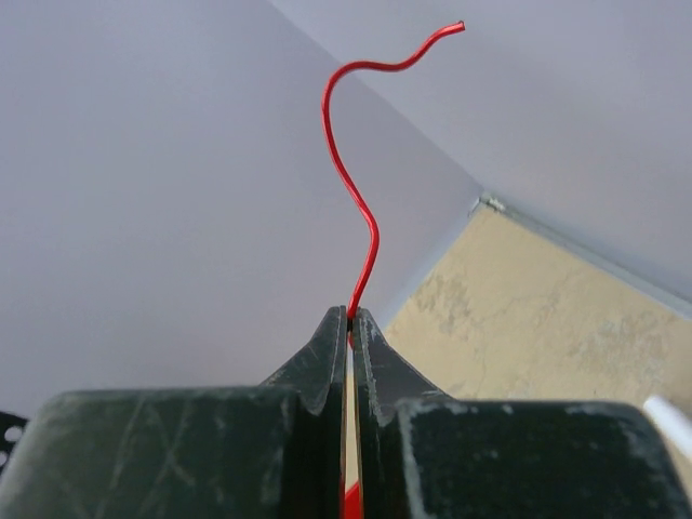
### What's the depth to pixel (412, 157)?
That's 33.2 inches.

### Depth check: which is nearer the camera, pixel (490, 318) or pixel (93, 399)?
Pixel (93, 399), by the look of it.

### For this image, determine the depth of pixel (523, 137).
The depth is 18.9 inches.

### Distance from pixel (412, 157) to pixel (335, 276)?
Somewhere around 11.5 inches.

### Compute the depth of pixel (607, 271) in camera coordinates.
23.9 inches or so.

